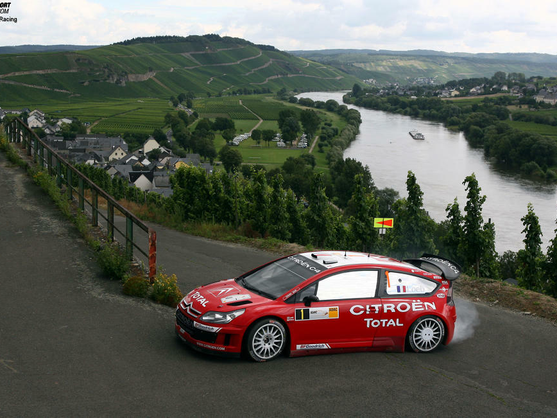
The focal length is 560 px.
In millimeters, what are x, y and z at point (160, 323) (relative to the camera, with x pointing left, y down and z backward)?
(1705, 1664, -8081)

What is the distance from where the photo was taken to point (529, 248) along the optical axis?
65.3 ft

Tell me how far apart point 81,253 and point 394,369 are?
22.4ft

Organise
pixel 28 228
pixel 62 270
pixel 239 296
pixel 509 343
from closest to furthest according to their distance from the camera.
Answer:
pixel 239 296, pixel 509 343, pixel 62 270, pixel 28 228

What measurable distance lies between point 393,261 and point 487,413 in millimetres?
2609

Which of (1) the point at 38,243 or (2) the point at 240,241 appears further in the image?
(2) the point at 240,241

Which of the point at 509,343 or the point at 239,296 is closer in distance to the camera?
the point at 239,296

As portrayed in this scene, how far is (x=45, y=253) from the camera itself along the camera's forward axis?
10931mm

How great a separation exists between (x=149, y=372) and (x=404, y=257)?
1470cm

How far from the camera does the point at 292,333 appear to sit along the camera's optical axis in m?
7.07

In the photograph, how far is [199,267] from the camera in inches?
477

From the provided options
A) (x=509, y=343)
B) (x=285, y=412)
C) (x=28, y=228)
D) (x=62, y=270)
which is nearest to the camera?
(x=285, y=412)

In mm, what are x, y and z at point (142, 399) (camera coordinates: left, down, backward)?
(1421, 1980, -5816)

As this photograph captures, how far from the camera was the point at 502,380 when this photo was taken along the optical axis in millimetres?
7060

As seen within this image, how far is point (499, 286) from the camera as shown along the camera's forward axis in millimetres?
11694

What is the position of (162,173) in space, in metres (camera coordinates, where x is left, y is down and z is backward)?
(16.60, -5.15, -79.99)

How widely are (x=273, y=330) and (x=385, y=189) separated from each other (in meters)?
54.9

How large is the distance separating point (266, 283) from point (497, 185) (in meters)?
67.1

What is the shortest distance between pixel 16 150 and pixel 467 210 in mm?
15915

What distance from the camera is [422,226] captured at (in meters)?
19.9

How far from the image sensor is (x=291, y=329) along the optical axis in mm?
7061

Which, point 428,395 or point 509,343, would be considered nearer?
point 428,395

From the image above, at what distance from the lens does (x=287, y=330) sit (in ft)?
23.3
